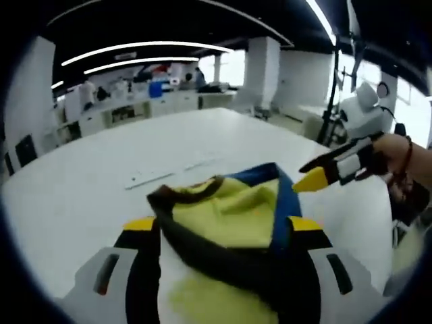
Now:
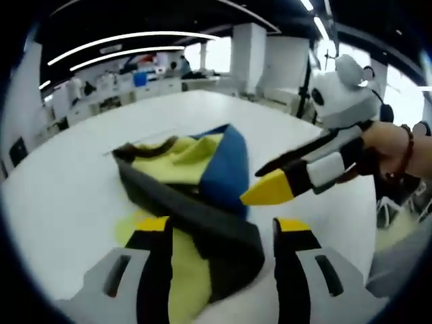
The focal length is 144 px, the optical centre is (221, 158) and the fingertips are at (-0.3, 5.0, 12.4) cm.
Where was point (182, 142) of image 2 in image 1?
[228, 185]
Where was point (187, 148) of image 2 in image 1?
[237, 193]
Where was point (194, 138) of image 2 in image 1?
[241, 181]
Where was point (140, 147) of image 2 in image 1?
[180, 191]
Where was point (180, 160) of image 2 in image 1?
[230, 209]
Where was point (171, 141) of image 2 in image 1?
[217, 184]
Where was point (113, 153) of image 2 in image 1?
[146, 197]
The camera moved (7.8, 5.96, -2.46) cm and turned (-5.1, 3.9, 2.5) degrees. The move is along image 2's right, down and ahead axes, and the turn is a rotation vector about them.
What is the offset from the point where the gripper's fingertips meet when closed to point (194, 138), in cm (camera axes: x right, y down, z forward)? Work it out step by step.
Match in image 1: (241, 181)
Lens distortion: small
Corrected for the turn = (241, 181) rotated by (5.1, -3.9, -2.5) degrees = (232, 167)
Disparity in x = 232 - 194 = 38 px
Pixels from centre = 232 - 221 = 11 px
Depth = (focal length * move right - pixels from centre * move ahead) / disparity = (144 * 7.8 - 11 * (-2.46)) / 38 = (1123.2 - (-27.06)) / 38 = 1150.26 / 38 = 30.3 cm
Right of the camera ≈ -5.9 cm
Down from the camera ≈ -4.2 cm
From the fingertips = (right, down, depth) - fingertips = (-5.9, -4.2, 30.3) - (-0.3, 5.0, 12.4) = (-5.6, -9.2, 17.9) cm
Between the fingers? no
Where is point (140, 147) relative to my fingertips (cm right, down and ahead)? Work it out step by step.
Match in image 1: (180, 191)
Lens distortion: too large to triangulate
Depth by eye ≈ 25.2 cm
Right of the camera ≈ -16.2 cm
Down from the camera ≈ -2.2 cm
From the fingertips = (right, down, depth) - fingertips = (-16.2, -2.2, 25.2) - (-0.3, 5.0, 12.4) = (-15.9, -7.2, 12.8) cm
Between the fingers? no
